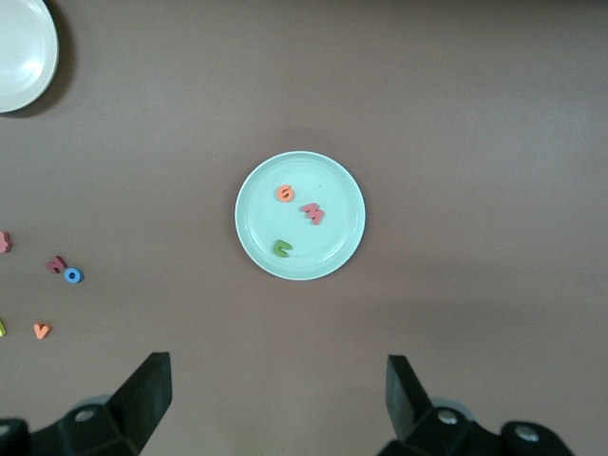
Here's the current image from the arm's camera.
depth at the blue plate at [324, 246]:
59.0 centimetres.
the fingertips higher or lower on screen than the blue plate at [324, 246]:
Lower.
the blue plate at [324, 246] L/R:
Right.
